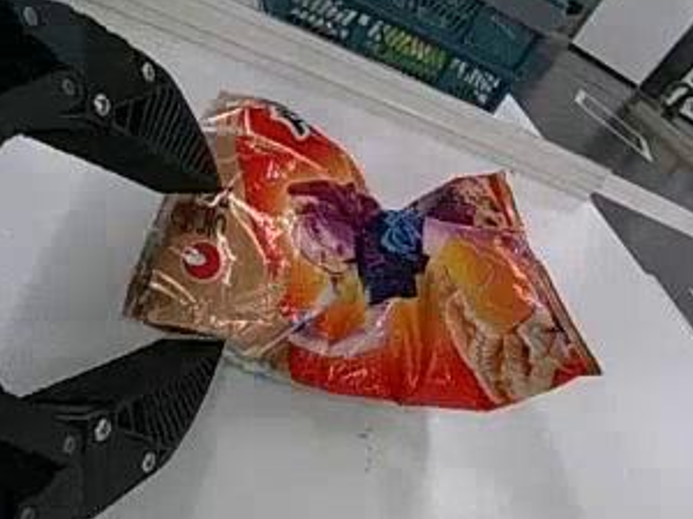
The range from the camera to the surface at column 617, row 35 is 8.51 m.
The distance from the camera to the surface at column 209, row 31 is 0.43 m.
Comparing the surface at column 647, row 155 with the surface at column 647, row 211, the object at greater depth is the surface at column 647, row 155.
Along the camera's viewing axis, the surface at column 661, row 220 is 3.66 m out.
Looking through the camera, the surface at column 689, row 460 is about 0.31 m away.
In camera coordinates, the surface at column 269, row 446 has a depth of 0.20 m.
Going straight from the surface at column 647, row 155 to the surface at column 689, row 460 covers 5.95 m.
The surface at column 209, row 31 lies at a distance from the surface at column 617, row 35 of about 10.18 m.
